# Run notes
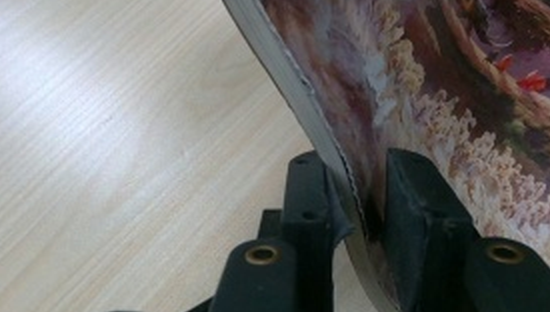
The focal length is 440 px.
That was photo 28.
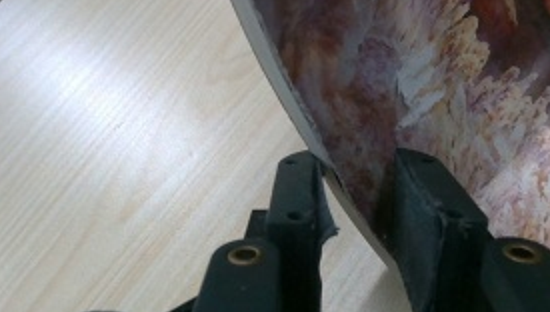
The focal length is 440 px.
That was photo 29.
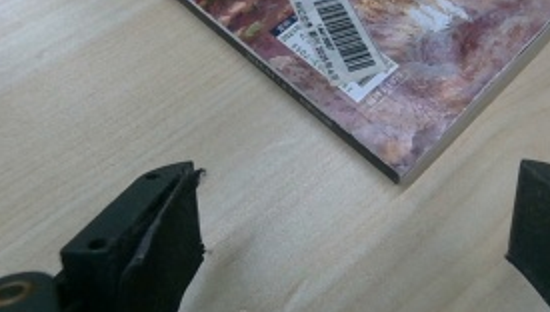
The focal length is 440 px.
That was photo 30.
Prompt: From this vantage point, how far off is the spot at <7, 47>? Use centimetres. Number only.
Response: 16

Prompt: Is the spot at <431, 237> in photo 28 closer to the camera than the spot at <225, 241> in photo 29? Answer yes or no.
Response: Yes.

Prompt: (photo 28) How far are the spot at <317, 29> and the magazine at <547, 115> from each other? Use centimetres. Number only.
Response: 9

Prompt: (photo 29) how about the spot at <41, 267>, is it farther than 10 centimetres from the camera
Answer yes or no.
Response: Yes.

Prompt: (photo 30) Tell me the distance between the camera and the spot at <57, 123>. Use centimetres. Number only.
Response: 14

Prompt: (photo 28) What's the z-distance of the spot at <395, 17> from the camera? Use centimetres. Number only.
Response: 12

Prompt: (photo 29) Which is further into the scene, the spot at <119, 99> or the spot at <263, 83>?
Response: spot at <119, 99>

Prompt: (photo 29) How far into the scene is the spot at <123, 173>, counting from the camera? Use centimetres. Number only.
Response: 21

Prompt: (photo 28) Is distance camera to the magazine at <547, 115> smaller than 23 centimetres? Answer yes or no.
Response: Yes.

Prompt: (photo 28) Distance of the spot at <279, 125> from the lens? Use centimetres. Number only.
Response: 19

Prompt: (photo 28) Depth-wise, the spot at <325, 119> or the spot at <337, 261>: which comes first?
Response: spot at <325, 119>

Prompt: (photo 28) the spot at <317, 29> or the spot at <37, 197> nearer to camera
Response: spot at <317, 29>

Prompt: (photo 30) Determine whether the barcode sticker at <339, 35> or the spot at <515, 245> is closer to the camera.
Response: spot at <515, 245>

